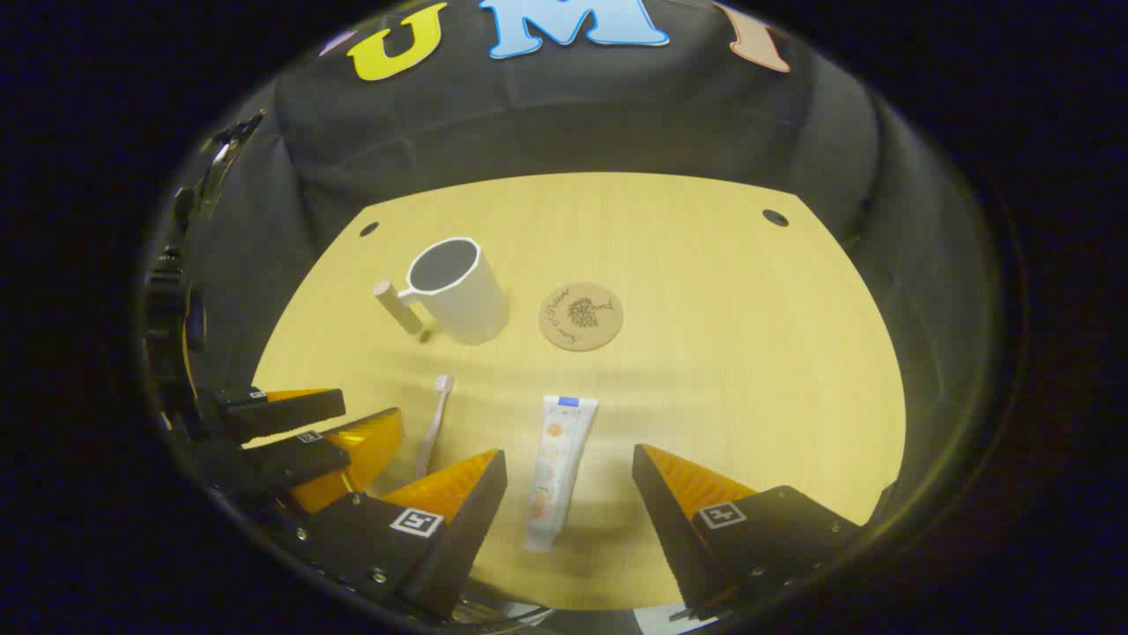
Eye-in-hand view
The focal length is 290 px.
Prompt: What gripper opening do I need for the coaster?
Response: 79 millimeters

Prompt: Work out which of the white toothpaste tube and the coaster is closer to the camera.
Response: the white toothpaste tube

Prompt: Distance of the white ceramic cup from the lens?
Response: 211 millimeters

Prompt: From the camera, how far is the white-bristled toothbrush?
Response: 242 millimeters

